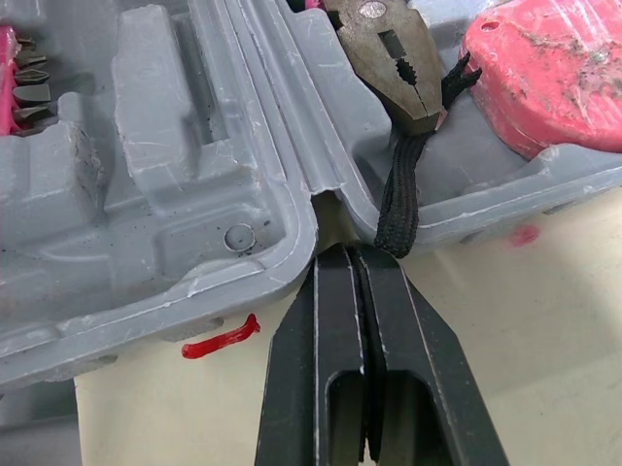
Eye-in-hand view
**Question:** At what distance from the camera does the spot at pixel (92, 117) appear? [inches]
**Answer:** Its depth is about 4.3 inches.

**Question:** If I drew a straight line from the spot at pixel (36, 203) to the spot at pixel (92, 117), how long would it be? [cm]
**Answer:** Somewhere around 3.3 centimetres.

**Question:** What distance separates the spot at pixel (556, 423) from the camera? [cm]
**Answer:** The spot at pixel (556, 423) sits about 8.9 centimetres away.

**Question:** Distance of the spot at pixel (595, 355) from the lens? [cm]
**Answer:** Around 9.6 centimetres.

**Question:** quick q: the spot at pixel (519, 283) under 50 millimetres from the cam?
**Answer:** No

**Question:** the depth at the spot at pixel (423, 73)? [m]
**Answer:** 0.101 metres, roughly.

